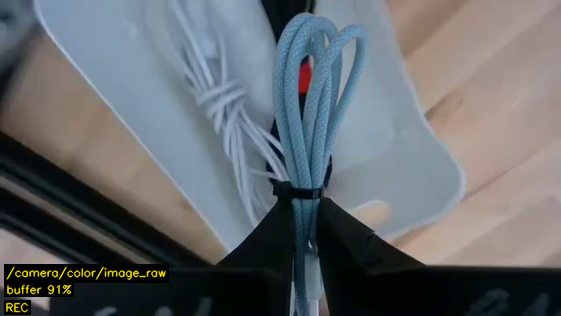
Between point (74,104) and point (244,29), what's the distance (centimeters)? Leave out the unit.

14.3

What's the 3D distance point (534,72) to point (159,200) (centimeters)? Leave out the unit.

30.5

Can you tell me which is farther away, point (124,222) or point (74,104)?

point (124,222)

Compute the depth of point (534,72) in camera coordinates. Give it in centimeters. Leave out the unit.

19.8

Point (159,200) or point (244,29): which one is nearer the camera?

point (244,29)

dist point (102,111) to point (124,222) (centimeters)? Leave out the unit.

9.7

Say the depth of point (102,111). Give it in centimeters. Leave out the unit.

21.3

